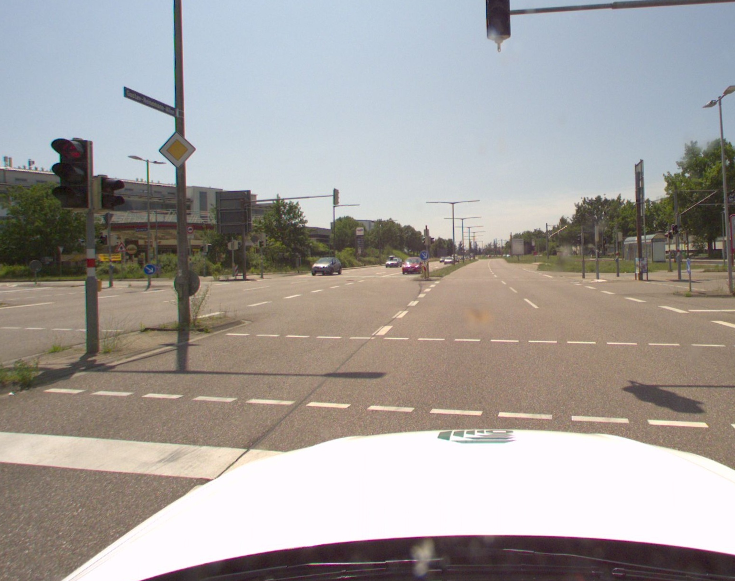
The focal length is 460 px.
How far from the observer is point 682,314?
10.3 m

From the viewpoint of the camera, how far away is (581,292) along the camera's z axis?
1742 centimetres

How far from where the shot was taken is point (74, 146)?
28.3 ft

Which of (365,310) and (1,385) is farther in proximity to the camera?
(365,310)

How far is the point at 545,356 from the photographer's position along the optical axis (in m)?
6.56

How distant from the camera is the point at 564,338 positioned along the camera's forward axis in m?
7.98

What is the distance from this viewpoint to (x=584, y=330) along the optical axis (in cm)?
870

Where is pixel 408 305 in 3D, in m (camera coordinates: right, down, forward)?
(1.41, 0.47, 14.95)

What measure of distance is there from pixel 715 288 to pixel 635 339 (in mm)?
13310

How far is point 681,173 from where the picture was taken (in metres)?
55.8

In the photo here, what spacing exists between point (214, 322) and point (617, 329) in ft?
29.5

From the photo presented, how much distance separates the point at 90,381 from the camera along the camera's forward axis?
7013 millimetres

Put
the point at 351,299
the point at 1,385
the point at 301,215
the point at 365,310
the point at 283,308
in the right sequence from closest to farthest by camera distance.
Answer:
the point at 1,385 < the point at 365,310 < the point at 283,308 < the point at 351,299 < the point at 301,215

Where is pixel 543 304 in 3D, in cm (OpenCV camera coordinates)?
(549, 45, 1368)

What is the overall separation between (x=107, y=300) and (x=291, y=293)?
22.2 feet

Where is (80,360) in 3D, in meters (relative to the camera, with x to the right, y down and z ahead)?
(-4.28, 1.02, 8.47)

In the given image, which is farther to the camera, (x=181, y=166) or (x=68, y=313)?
(x=68, y=313)

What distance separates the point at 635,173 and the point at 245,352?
23442 millimetres

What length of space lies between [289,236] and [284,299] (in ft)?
147

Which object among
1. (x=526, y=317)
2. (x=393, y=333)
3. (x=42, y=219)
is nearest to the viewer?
(x=393, y=333)

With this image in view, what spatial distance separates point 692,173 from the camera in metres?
51.7

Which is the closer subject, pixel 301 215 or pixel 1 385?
pixel 1 385

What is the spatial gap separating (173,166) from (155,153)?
1.30ft
